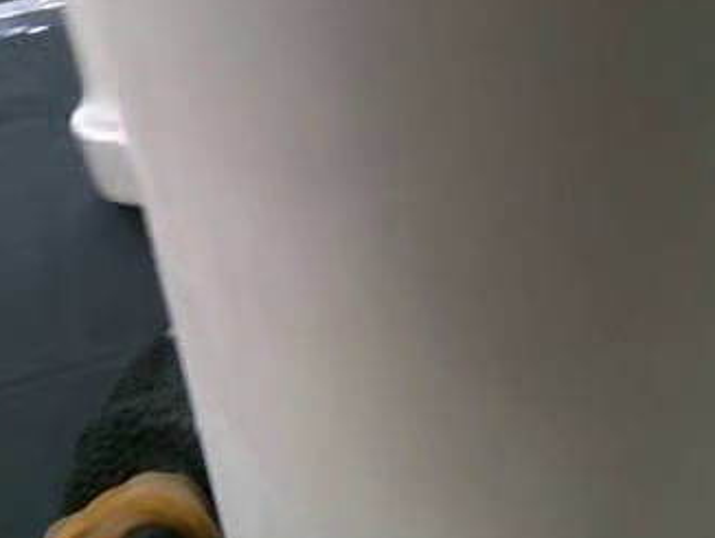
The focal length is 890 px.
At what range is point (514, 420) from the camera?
5.8 centimetres

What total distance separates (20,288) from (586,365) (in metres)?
0.348

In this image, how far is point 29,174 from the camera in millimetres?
434

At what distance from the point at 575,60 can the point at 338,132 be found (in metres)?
0.014

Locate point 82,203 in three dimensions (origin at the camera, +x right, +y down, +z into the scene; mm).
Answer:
(-126, -31, 411)

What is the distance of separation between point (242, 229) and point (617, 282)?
0.076 ft

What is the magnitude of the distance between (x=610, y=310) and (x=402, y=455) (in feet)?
0.059

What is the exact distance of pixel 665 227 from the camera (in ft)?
0.159

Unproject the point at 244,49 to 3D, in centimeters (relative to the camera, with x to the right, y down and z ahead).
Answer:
(-0.6, -1.2, 4.9)

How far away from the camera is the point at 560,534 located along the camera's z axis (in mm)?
63

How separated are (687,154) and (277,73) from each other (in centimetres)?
2.3

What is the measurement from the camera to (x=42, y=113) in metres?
0.479

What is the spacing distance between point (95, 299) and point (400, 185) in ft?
1.073

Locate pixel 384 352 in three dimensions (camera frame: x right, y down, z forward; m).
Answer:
(0.002, 0.005, 0.057)

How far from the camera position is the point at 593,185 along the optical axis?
0.156 feet

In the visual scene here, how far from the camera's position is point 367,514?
0.066 meters

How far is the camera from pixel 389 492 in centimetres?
6.3

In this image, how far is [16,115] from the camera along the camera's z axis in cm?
48.0
